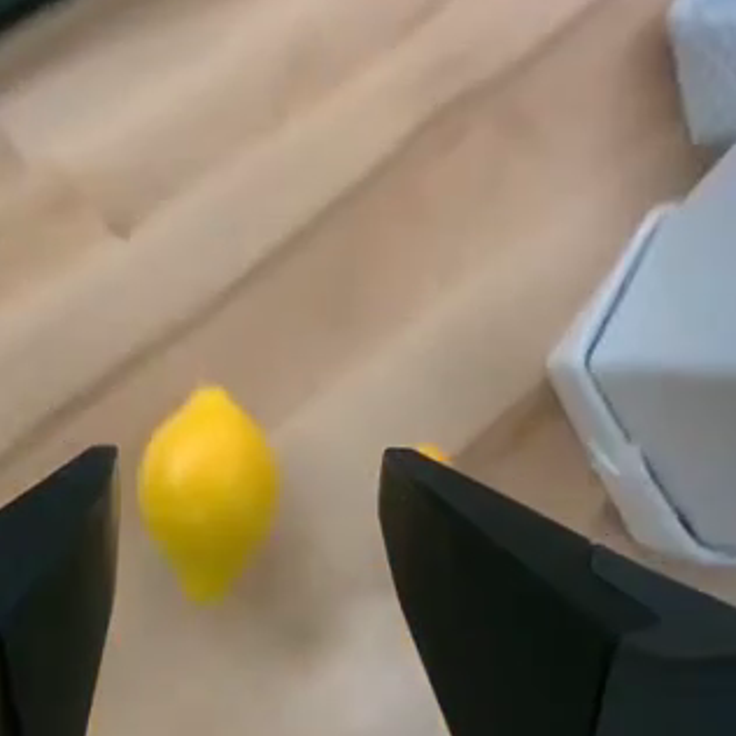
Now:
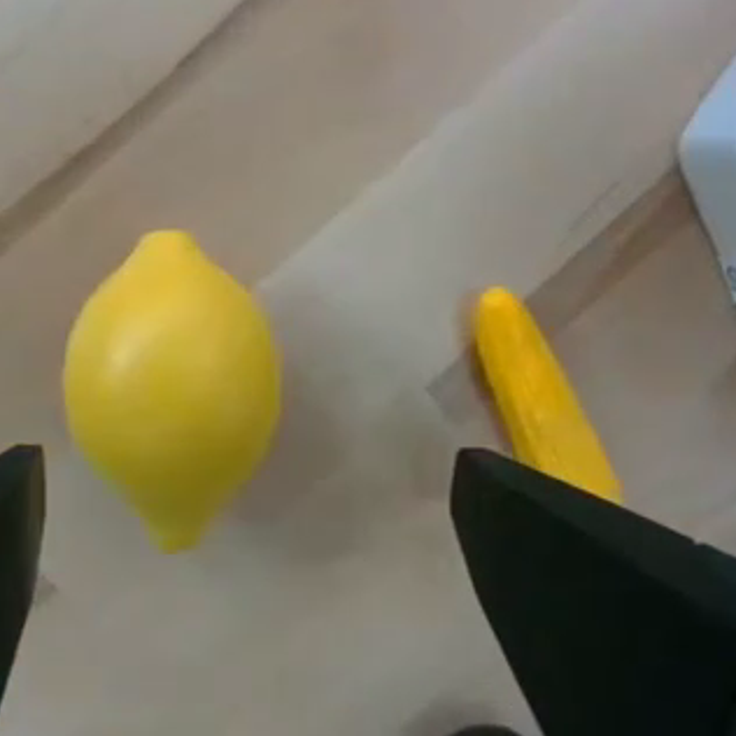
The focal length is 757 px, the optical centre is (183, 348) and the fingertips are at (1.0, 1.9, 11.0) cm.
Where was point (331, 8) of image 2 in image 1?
[325, 262]
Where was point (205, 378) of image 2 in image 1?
[229, 484]
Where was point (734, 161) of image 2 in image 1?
[572, 372]
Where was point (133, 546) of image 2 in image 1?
[177, 605]
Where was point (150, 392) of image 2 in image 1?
[194, 490]
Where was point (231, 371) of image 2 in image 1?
[246, 480]
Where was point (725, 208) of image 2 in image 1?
[573, 405]
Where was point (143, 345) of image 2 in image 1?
[192, 457]
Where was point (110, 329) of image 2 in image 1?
[177, 438]
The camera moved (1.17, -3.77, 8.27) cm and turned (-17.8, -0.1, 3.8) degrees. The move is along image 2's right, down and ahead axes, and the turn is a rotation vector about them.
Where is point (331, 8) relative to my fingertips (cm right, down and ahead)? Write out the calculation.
Match in image 1: (325, 262)
Lens distortion: small, but there's too little parallax to triangulate reliably
Depth ≈ 17.7 cm
Right of the camera = (x - centre x) · depth / focal length = (331 - 183) · 17.7 / 757 = 3.5 cm
Down from the camera = (y - centre y) · depth / focal length = (8 - 348) · 17.7 / 757 = -7.9 cm
From the fingertips = (right, down, depth) - fingertips = (3.5, -7.9, 17.7) - (1.0, 1.9, 11.0) = (2.5, -9.8, 6.7) cm
Would closing now pinch that exact spot? no
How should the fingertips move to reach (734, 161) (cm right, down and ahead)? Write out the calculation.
Match in image 1: (572, 372)
Lens distortion: small
With the camera's turn undone = (572, 372) rotated by (17.8, 0.1, -3.8) degrees = (584, 103)
Shift in x = 584 - 734 = -150 px
Pixels from centre = 584 - 183 = 401 px
Depth = (focal length · move right - pixels from centre · move ahead) / shift = (757 · 1.17 - 401 · 8.27) / (-150) = (885.69 - 3316.27) / (-150) = -2430.58 / (-150) = 16.2 cm
Right of the camera ≈ 12.0 cm
Down from the camera ≈ -4.0 cm
From the fingertips = (right, down, depth) - fingertips = (12.0, -4.0, 16.2) - (1.0, 1.9, 11.0) = (11.0, -5.9, 5.2) cm
Would closing now pinch that exact spot? no
